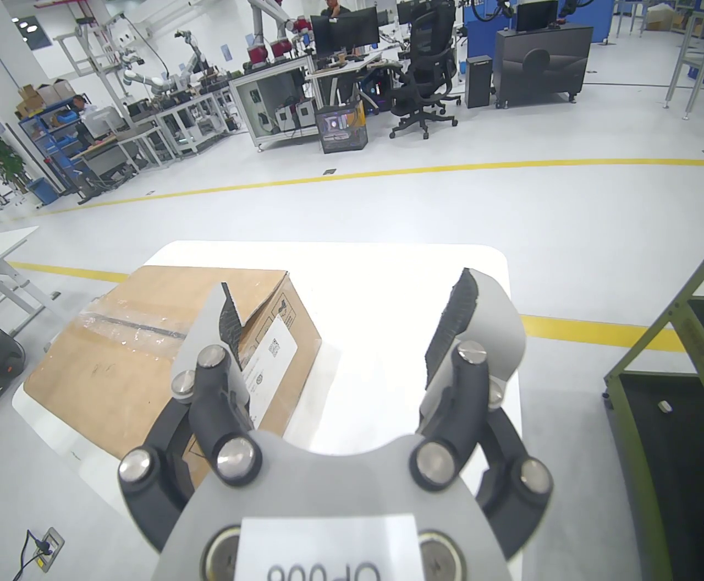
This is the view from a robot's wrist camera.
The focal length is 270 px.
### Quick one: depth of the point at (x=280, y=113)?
3.22 metres, roughly.

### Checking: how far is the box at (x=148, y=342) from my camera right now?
I'd estimate 0.31 metres.

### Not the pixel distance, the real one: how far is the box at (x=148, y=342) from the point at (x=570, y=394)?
Around 1.15 metres.

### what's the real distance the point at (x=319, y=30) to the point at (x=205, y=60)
About 3.27 metres, straight-line.

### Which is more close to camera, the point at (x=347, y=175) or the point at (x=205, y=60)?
It looks like the point at (x=347, y=175) is nearer.

